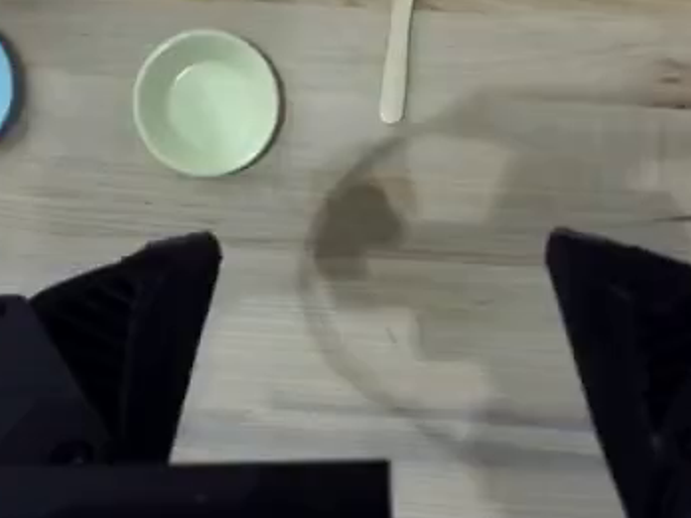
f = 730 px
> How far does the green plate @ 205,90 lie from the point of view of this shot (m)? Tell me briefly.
The green plate @ 205,90 sits about 0.398 m away.
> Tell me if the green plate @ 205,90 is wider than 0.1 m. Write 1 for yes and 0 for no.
0
